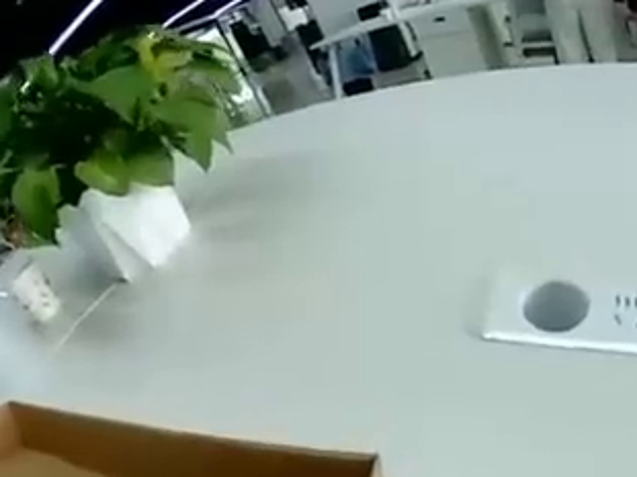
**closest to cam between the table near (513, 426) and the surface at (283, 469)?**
surface at (283, 469)

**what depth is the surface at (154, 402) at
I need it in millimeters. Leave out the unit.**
281

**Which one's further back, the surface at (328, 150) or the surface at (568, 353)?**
surface at (328, 150)

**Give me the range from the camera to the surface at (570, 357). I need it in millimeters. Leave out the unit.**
190

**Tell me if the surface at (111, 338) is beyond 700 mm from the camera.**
No

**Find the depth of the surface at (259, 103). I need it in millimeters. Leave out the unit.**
5250

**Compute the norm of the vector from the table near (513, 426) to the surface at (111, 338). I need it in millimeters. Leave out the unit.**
376

